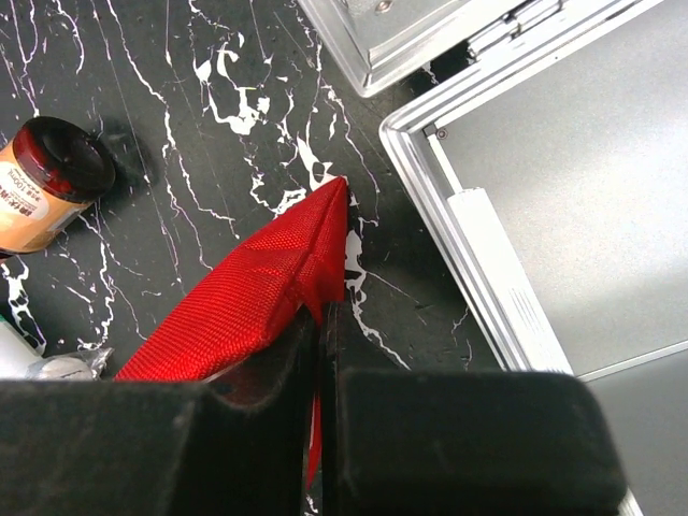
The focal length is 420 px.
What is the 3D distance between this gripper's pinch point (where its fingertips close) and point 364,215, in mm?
76

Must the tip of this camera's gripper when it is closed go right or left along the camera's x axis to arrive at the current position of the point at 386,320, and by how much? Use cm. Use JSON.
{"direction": "right", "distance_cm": 3.0}

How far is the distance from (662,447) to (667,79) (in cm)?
14.7

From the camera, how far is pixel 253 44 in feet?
0.65

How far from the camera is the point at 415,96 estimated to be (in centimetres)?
19.0

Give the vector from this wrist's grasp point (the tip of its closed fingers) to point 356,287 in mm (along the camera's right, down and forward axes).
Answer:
(14, -3, 75)

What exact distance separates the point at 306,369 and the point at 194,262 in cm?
17.4

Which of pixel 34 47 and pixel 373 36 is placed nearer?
pixel 373 36

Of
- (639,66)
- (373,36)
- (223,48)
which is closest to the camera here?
(373,36)

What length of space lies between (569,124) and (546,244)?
0.178ft

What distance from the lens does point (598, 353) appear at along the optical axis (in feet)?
0.69

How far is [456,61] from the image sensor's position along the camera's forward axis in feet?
0.60

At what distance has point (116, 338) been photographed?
26.7 centimetres

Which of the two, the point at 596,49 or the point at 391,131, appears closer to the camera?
the point at 391,131

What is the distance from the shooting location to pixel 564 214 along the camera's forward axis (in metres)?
0.19

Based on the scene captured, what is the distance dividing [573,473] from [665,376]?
0.22 m

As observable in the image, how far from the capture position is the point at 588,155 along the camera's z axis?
184 millimetres

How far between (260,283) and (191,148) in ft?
0.41

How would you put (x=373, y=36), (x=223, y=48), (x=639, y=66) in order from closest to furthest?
(x=373, y=36), (x=639, y=66), (x=223, y=48)

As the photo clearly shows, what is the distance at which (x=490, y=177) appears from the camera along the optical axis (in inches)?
7.66

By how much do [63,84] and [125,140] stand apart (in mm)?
43

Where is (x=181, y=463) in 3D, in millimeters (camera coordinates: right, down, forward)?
(-11, 14, 29)

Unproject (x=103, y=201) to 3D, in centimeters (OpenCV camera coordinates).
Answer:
(-13.7, -3.4, 23.9)

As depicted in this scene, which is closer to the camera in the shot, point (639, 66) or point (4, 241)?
point (639, 66)

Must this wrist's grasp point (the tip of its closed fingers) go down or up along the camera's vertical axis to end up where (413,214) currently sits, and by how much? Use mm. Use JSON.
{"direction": "up", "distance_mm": 40}

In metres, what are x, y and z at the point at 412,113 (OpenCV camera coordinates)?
(0.013, -0.029, 0.081)

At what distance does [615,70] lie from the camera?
172 millimetres
